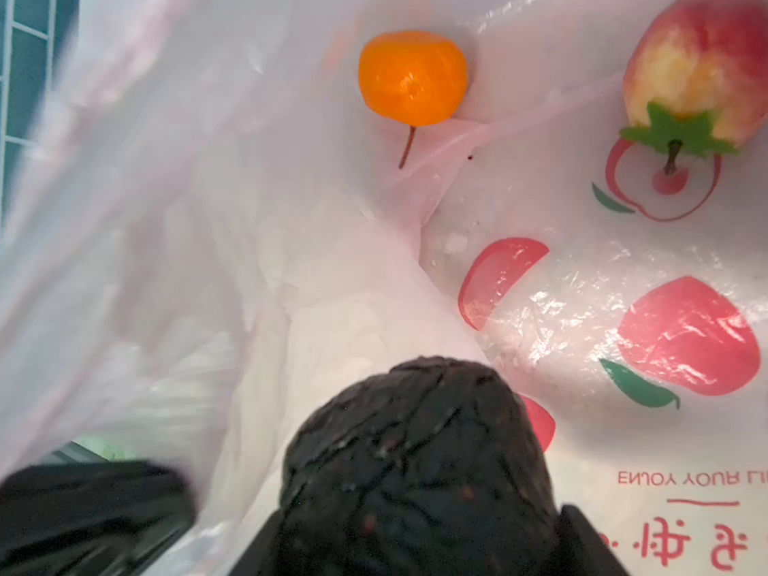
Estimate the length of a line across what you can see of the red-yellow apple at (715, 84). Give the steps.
Real span ≈ 5.8 cm
Opposite edges: (650, 26), (761, 125)
Span in pixels = √((761 − 650)² + (125 − 26)²) = 149 px
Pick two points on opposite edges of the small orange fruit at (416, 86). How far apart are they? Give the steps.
Real span ≈ 5.7 cm
Opposite edges: (373, 111), (465, 60)
Span in pixels = √((465 − 373)² + (111 − 60)²) = 105 px
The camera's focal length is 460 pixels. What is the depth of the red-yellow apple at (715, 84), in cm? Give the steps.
Distance from the camera = focal length × real span / span in pixels = 460 × 5.8 / 149 = 17.9 cm
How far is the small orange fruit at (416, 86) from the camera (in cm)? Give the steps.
Distance from the camera = focal length × real span / span in pixels = 460 × 5.7 / 105 = 25.0 cm
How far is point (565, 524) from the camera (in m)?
0.085
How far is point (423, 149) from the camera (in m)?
0.296
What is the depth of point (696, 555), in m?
0.212
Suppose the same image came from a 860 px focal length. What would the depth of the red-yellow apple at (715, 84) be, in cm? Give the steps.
Distance from the camera = focal length × real span / span in pixels = 860 × 5.8 / 149 = 33.5 cm
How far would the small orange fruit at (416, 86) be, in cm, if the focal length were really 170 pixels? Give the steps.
Distance from the camera = focal length × real span / span in pixels = 170 × 5.7 / 105 = 9.2 cm
